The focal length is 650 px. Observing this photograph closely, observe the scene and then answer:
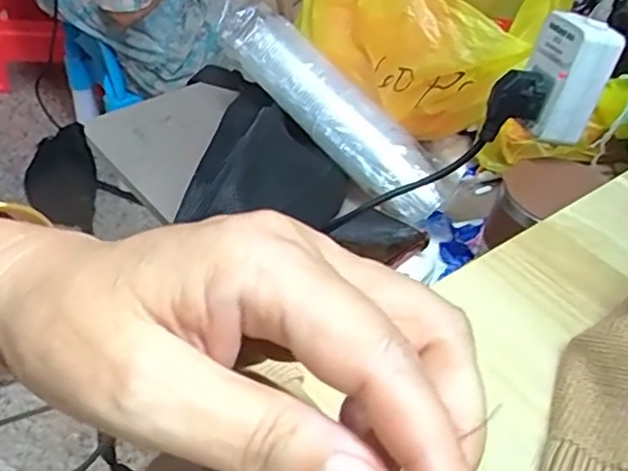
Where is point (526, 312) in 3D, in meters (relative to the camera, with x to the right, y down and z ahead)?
(0.113, 0.041, 0.348)

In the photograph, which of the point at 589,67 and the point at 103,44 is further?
the point at 103,44

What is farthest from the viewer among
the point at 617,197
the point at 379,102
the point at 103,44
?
the point at 103,44

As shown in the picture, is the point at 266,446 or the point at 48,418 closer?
the point at 266,446

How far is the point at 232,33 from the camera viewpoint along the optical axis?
0.69 m

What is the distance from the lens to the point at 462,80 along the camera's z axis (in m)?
0.60

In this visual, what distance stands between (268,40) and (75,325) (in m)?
0.58

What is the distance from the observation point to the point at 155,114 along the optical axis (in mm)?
750

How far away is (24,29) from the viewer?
1572mm

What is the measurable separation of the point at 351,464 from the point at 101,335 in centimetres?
6.2

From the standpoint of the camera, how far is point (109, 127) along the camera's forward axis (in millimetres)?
761

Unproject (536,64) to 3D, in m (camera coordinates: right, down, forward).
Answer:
(0.169, -0.130, 0.494)

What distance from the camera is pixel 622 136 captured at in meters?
0.56

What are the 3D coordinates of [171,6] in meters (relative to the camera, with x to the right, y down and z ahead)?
(-0.276, -0.444, 1.260)

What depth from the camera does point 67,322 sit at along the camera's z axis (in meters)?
0.15

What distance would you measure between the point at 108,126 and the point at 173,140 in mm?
83

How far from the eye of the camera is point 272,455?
0.14 metres

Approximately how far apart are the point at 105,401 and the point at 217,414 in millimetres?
25

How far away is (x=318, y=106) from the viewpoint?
64.5 cm

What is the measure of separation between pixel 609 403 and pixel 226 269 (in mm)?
223

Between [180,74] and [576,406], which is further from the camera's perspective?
[180,74]

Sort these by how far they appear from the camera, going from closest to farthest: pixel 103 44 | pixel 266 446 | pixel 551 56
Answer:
pixel 266 446, pixel 551 56, pixel 103 44

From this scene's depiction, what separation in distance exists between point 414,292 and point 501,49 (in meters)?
0.47
